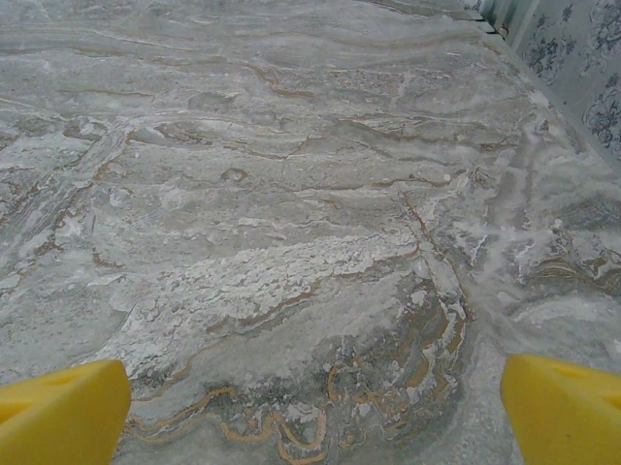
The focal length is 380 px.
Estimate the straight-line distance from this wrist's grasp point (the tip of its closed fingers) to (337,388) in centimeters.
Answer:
5.9

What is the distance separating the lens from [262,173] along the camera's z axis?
219 mm

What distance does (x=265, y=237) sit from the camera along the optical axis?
0.624 feet

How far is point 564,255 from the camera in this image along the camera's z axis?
0.627 feet

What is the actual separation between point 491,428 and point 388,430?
3.9 cm

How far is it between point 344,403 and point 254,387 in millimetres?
35

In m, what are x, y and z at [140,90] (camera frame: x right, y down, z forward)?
(-0.121, -0.101, 0.266)

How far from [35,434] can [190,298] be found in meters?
0.104

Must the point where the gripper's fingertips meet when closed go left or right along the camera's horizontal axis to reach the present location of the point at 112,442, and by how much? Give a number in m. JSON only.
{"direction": "left", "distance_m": 0.047}

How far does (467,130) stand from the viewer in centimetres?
25.3

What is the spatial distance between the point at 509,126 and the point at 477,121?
22 mm

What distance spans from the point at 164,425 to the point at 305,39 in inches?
12.06

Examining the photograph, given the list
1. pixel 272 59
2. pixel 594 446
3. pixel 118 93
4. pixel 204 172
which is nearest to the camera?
pixel 594 446

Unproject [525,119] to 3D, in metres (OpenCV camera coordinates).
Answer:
(0.150, -0.080, 0.264)

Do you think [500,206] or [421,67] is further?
[421,67]

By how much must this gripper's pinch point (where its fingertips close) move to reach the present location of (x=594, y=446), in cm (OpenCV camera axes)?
(4.8, 0.2, -2.8)

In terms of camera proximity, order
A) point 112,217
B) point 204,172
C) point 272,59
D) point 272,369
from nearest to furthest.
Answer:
point 272,369, point 112,217, point 204,172, point 272,59

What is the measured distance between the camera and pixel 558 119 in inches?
10.50

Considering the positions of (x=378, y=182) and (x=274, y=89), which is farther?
(x=274, y=89)

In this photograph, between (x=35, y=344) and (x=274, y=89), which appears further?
(x=274, y=89)

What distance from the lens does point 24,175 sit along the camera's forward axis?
8.26 inches

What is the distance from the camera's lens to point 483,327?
0.540 ft

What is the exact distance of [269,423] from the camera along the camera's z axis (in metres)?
0.138

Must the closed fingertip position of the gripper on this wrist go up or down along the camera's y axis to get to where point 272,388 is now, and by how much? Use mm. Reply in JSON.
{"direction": "down", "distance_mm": 25}

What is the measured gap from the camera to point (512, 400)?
90 mm

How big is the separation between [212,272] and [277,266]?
0.030 meters

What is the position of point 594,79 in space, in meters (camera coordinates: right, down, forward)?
(0.247, -0.134, 0.328)
